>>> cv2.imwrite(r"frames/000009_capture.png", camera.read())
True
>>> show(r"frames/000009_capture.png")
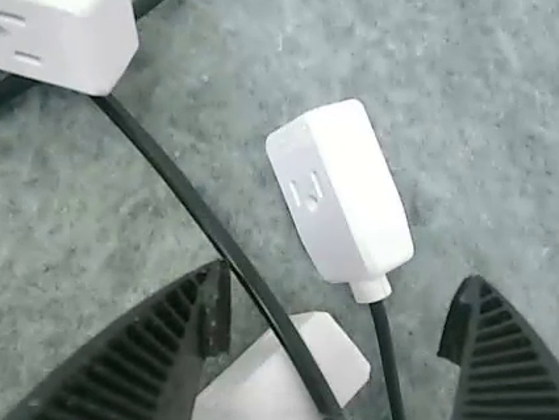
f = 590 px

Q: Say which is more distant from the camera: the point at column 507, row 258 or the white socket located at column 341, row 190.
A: The point at column 507, row 258
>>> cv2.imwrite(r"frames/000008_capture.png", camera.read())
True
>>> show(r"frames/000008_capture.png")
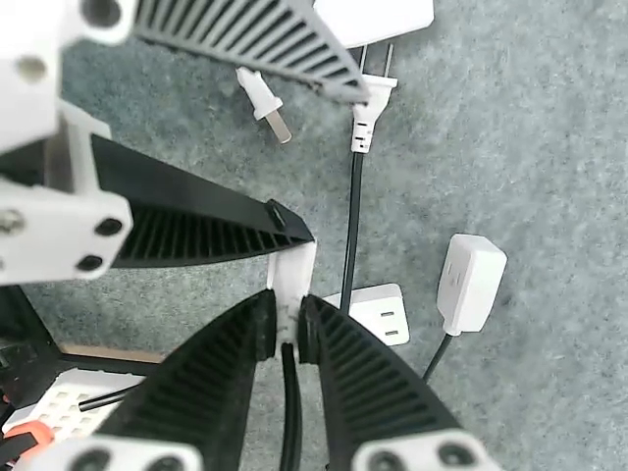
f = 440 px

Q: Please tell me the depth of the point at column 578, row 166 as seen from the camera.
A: Approx. 25.0 cm
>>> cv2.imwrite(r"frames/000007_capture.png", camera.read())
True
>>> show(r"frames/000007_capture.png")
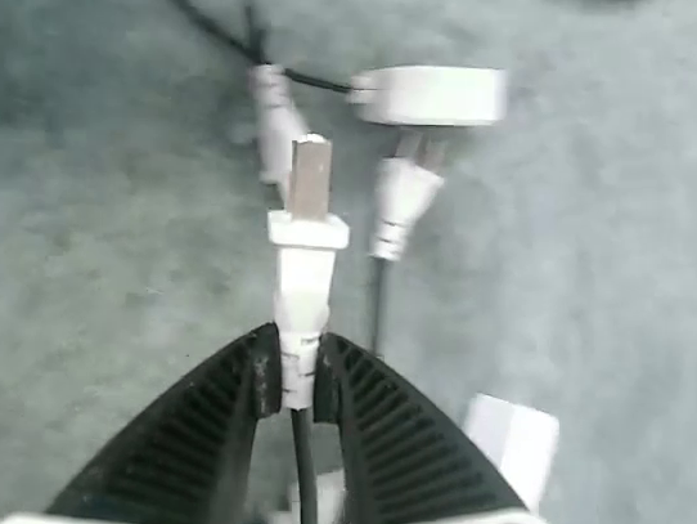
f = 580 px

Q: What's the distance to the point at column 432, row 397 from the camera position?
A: Approx. 23.6 cm
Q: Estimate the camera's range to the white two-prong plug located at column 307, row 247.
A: Approx. 12.0 cm
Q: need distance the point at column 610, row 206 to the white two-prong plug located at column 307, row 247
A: Approx. 22.7 cm
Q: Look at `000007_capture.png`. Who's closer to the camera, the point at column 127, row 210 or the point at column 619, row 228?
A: The point at column 127, row 210
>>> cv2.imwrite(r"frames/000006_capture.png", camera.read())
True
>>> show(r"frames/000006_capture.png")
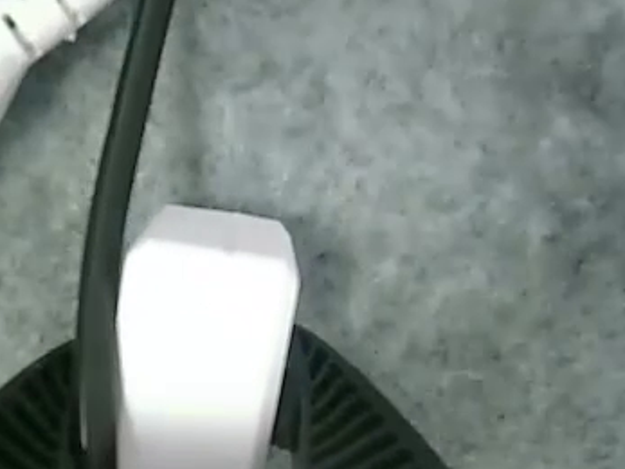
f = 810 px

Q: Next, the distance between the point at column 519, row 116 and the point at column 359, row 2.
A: Approx. 3.2 cm
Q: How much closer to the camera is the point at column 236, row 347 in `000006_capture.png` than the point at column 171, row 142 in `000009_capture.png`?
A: 6.6 cm
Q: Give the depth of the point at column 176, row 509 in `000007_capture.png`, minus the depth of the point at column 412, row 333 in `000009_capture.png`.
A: -11.2 cm
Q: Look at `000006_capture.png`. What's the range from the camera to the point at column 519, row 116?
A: Approx. 13.2 cm
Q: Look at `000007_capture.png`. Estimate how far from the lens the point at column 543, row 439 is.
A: Approx. 22.6 cm
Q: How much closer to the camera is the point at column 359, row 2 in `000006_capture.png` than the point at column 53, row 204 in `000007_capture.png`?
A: 5.2 cm
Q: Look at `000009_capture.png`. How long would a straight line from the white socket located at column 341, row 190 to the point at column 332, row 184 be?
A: Approx. 0.3 cm
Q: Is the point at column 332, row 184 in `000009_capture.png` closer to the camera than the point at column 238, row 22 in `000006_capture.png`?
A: Nope
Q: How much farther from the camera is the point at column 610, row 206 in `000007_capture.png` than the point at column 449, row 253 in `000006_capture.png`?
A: 16.2 cm
